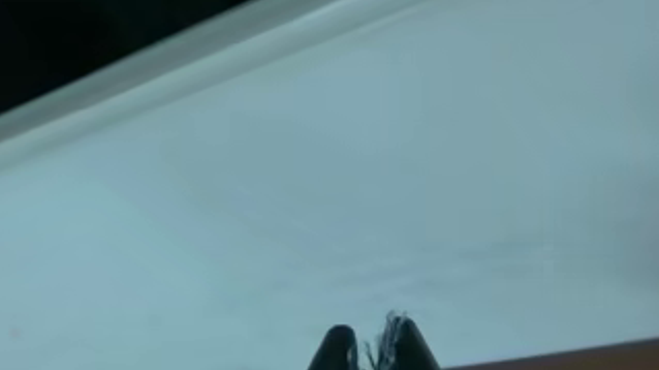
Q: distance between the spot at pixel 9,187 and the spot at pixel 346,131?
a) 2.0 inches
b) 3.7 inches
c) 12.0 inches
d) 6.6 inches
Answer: c
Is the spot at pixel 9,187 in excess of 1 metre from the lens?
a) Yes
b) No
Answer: b
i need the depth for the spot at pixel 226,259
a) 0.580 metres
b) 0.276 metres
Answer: a
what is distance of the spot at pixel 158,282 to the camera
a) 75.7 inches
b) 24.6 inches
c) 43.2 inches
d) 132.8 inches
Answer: b
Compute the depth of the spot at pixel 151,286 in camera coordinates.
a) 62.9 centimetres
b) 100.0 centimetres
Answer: a
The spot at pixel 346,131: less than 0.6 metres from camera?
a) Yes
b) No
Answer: a
